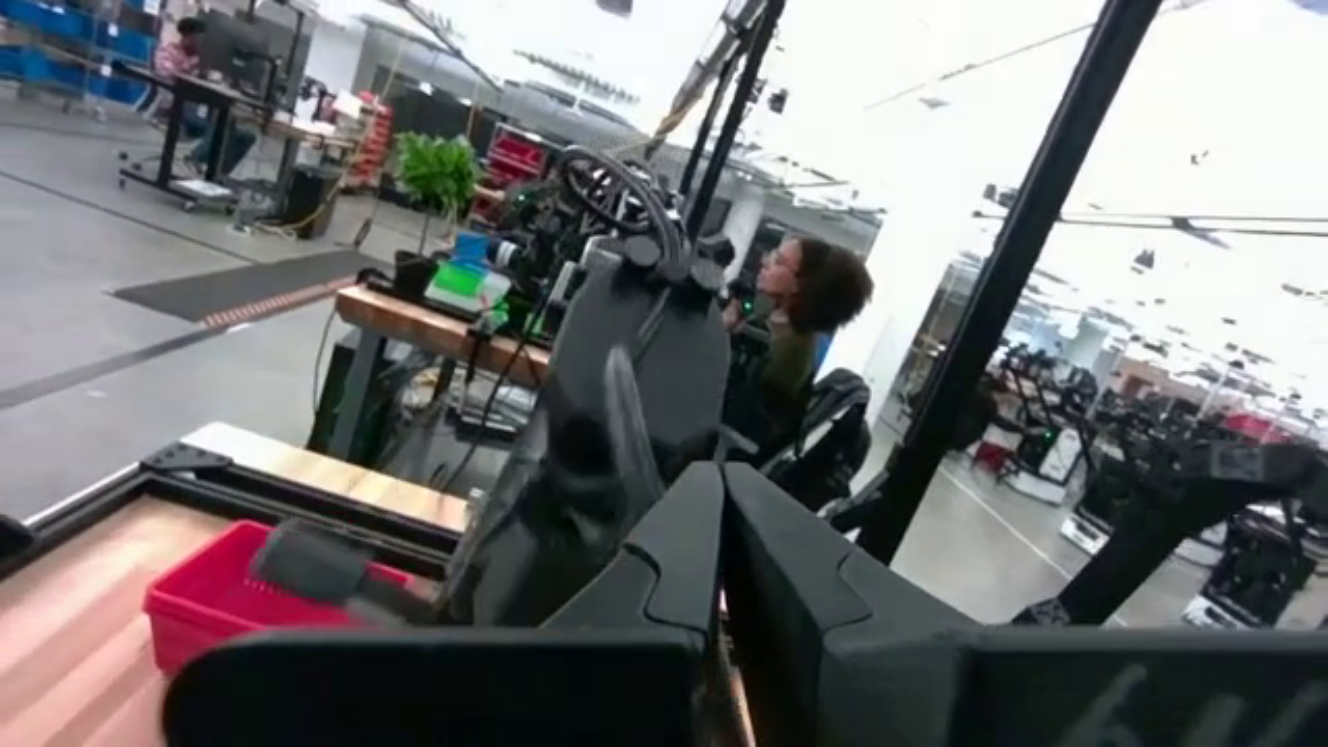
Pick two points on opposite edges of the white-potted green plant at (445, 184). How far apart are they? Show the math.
Physical span: about 18.0 cm
Opposite edges: (410, 193), (475, 178)
Span in the image = sqrt((475 - 410)^2 + (193 - 178)^2) = 67 px
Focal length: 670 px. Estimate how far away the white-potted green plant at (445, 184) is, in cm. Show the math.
Distance from the camera = focal length * physical span / span in the image = 670 * 18.0 / 67 = 180.0 cm
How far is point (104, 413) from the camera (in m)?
2.361
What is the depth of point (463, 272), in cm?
198.6
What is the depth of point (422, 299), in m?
1.887
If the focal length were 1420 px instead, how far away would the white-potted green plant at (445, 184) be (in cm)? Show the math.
Distance from the camera = focal length * physical span / span in the image = 1420 * 18.0 / 67 = 381.5 cm
